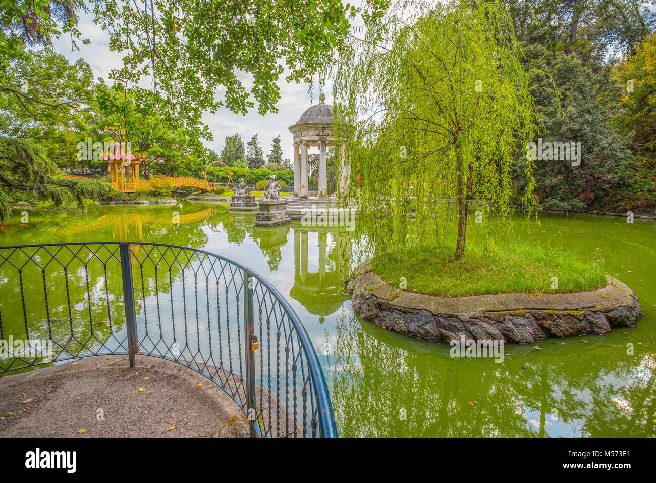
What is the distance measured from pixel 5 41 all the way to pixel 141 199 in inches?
881

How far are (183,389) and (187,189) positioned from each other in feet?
116

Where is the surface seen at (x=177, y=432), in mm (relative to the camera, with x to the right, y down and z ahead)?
(-1005, 1271, 2020)

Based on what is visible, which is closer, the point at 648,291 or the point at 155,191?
the point at 648,291

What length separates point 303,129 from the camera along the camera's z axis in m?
18.5

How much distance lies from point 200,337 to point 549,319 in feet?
15.6

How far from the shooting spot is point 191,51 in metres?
4.50

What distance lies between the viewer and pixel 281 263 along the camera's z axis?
26.4 ft

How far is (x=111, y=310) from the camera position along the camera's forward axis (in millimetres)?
4969

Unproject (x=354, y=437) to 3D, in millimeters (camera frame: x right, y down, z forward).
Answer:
(221, 1632, 2525)

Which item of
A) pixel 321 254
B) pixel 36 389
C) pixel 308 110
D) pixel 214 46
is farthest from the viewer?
pixel 308 110

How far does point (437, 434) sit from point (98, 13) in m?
6.55

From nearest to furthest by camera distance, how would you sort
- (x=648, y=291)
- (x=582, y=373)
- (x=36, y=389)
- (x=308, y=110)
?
(x=36, y=389)
(x=582, y=373)
(x=648, y=291)
(x=308, y=110)

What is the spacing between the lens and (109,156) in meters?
24.3

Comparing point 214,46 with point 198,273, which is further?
point 198,273

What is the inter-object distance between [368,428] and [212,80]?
525 cm

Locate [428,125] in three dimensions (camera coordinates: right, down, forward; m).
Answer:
(1.67, -1.93, 5.02)

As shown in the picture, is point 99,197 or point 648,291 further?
point 99,197

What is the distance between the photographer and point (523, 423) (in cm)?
266

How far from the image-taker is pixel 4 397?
2354mm

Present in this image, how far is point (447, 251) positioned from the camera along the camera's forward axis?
605 cm

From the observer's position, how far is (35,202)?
11.4m

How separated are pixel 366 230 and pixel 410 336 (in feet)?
5.62
